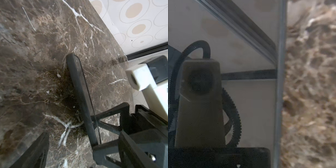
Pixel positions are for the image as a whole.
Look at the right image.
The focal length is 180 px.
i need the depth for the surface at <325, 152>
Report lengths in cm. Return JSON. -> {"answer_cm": 9.1}
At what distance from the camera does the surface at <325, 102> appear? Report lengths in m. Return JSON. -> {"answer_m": 0.091}
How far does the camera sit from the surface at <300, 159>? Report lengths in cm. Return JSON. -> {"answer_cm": 9.3}
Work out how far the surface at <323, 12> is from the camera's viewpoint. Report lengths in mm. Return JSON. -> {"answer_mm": 91}
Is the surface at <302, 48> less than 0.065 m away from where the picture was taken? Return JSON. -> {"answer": false}
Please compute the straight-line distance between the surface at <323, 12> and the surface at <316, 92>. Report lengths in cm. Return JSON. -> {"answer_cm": 3.0}
